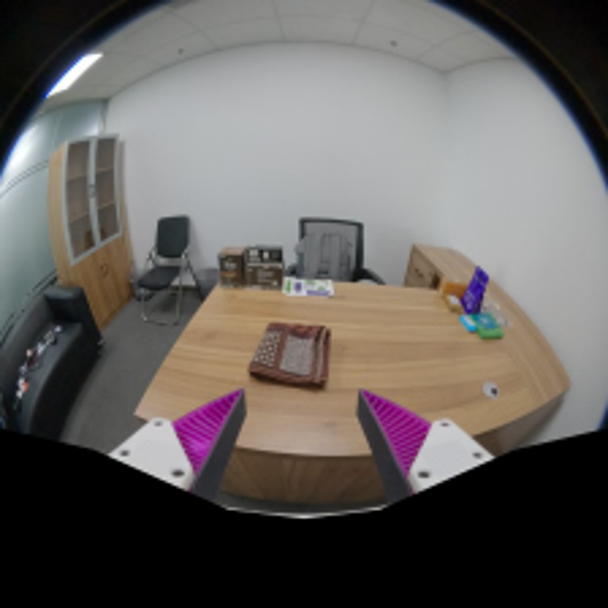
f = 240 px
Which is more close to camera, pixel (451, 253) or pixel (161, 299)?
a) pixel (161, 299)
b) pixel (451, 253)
b
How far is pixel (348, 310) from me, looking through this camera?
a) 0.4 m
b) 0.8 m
b
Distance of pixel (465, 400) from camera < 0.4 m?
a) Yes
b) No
b
